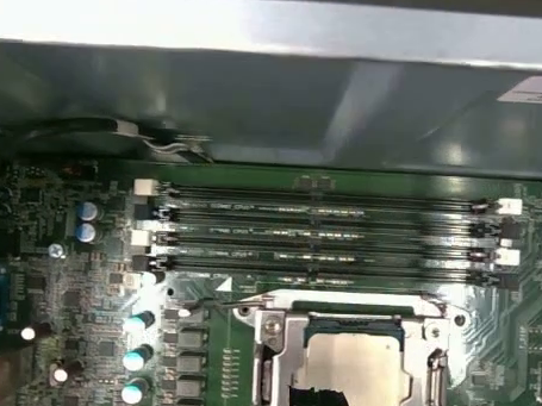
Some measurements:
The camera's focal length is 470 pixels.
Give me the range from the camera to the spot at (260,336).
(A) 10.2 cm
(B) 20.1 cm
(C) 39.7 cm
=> (B)
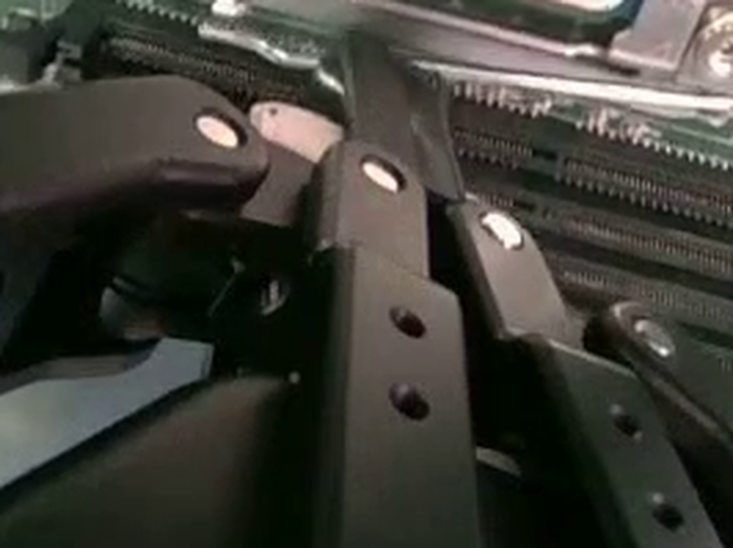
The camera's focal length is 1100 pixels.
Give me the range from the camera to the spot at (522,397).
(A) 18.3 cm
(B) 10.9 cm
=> (B)
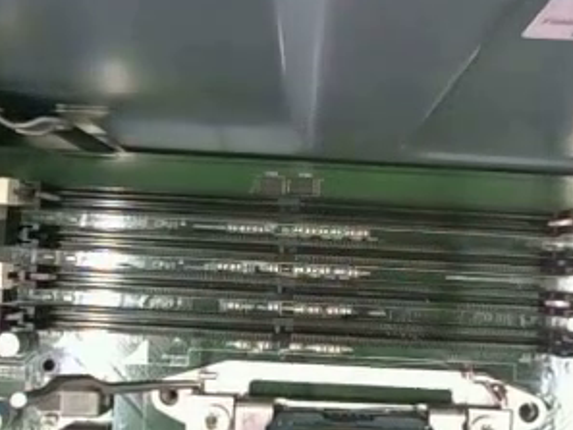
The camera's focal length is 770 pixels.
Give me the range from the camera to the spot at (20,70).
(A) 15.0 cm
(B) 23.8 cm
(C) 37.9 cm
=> (A)
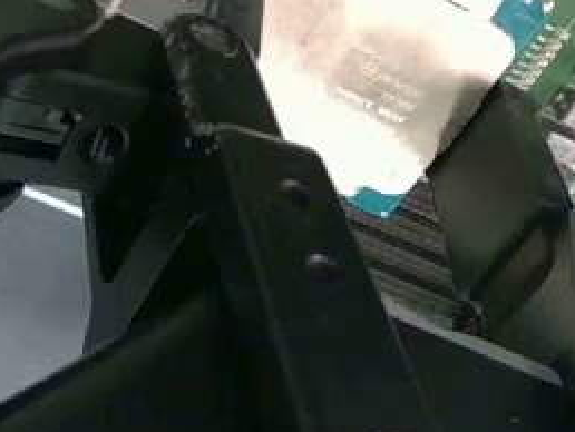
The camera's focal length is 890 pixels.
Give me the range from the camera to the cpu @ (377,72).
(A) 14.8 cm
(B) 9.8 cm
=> (A)
